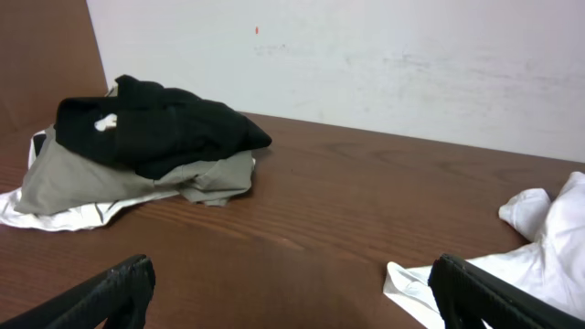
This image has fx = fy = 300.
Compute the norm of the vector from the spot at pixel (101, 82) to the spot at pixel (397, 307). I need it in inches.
29 in
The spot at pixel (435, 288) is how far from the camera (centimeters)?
10 cm
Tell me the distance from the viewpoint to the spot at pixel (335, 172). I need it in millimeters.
464 mm
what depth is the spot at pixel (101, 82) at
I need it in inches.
26 in
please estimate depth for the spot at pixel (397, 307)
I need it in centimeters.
27 cm
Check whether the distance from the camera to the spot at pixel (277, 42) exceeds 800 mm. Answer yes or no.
no
